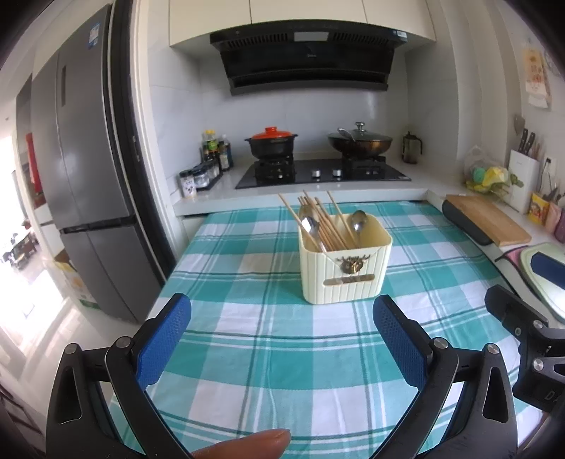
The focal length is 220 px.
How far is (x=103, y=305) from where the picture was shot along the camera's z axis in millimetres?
1122

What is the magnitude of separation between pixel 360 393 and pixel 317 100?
1.274 m

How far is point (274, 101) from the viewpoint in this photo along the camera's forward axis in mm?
1062

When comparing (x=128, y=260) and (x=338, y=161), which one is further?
(x=338, y=161)

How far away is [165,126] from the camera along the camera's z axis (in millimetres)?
700

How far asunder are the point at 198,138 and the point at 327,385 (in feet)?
3.860

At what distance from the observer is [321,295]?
1.240ft

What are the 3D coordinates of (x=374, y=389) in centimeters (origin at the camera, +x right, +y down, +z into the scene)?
(13.3, 22.2, 23.1)

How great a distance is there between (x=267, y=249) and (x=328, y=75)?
0.961 meters

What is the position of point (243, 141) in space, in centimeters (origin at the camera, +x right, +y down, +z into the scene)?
(-21.9, -54.0, 118.1)

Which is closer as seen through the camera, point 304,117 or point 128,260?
point 128,260

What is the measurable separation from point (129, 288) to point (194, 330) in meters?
0.920

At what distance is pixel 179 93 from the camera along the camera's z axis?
0.768 metres

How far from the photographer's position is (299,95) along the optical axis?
1039 millimetres

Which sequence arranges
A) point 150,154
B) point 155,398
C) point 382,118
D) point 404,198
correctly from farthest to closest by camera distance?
point 382,118, point 404,198, point 150,154, point 155,398

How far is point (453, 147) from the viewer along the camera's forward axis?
2.302 feet

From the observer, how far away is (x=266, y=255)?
0.543 meters

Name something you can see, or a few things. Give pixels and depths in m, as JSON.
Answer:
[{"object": "table", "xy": [268, 353], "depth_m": 0.312}, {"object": "cream holder box", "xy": [345, 263], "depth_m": 0.338}]
